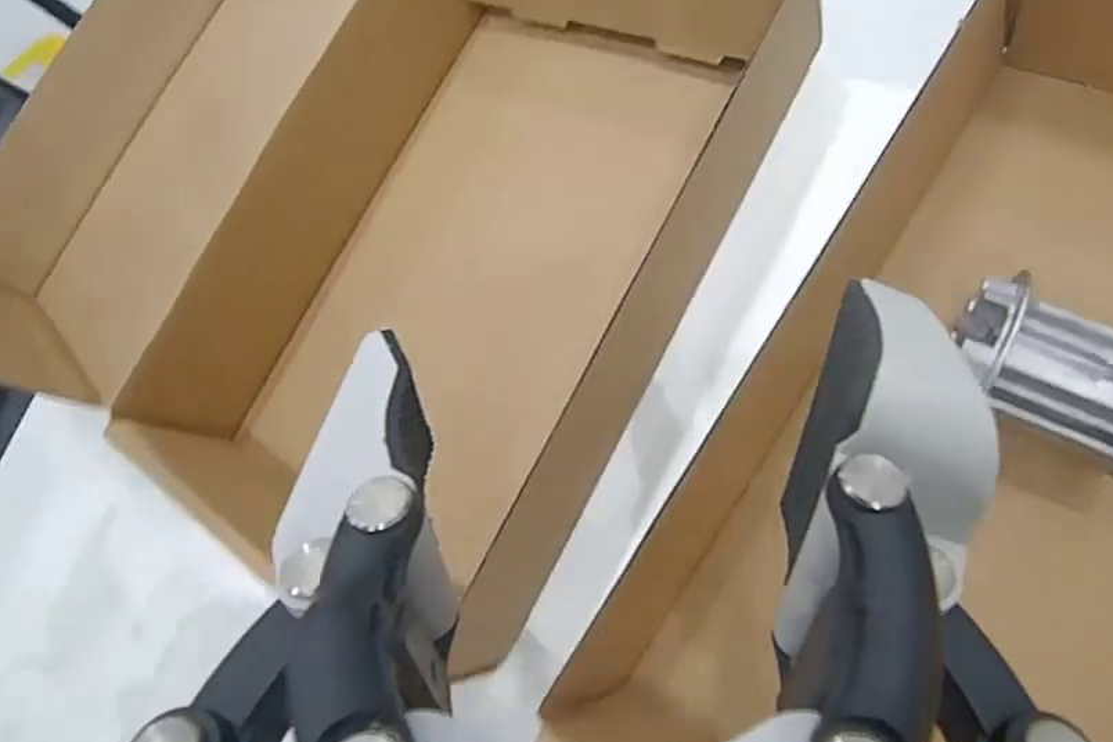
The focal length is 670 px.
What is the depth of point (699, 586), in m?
0.268
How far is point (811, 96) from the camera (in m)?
0.322
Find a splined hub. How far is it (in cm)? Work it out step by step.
Pixel: (1087, 391)
Endpoints: (1042, 430), (1097, 322)
Apparent span = √((1097 − 1042)² + (430 − 322)²) = 121 px
Real span ≈ 3.9 cm
Distance from the camera = focal length × real span ÷ apparent span = 670 × 3.9 ÷ 121 = 21.6 cm
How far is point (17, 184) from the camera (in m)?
0.393
